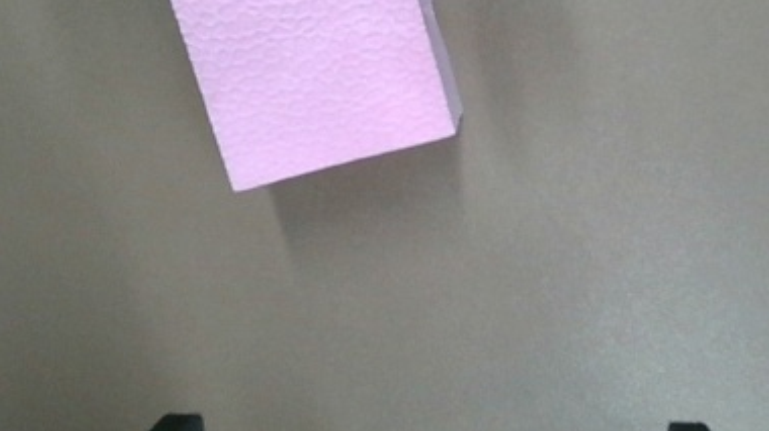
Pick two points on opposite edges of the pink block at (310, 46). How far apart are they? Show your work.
Physical size ≈ 6.1 cm
Opposite edges: (196, 79), (432, 12)
Size in pixels = √((432 - 196)² + (79 - 12)²) = 245 px
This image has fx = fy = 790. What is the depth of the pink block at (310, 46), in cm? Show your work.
Distance from the camera = focal length · physical size / size in pixels = 790 · 6.1 / 245 = 19.7 cm
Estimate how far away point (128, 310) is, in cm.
27.0
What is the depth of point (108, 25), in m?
0.252
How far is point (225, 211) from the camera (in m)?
0.263
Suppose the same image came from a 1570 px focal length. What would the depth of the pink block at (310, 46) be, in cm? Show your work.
Distance from the camera = focal length · physical size / size in pixels = 1570 · 6.1 / 245 = 39.1 cm
